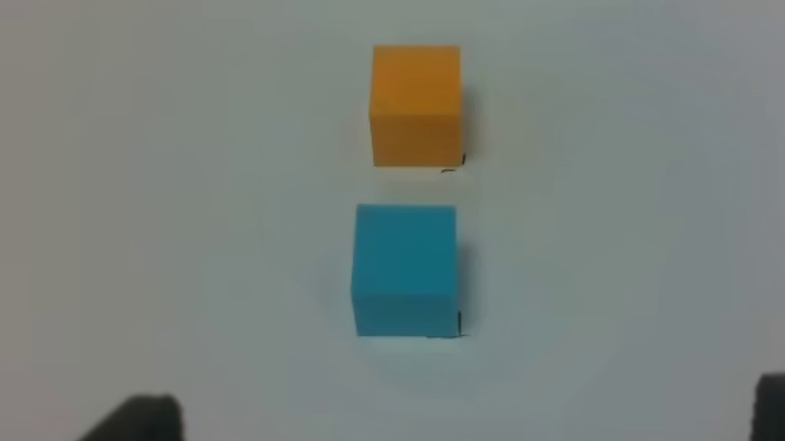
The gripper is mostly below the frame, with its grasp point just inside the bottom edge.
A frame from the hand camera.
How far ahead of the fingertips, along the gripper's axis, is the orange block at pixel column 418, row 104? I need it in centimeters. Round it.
30

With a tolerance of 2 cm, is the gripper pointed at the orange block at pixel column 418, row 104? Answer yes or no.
No.

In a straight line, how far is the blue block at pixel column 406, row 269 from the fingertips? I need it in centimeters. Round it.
25

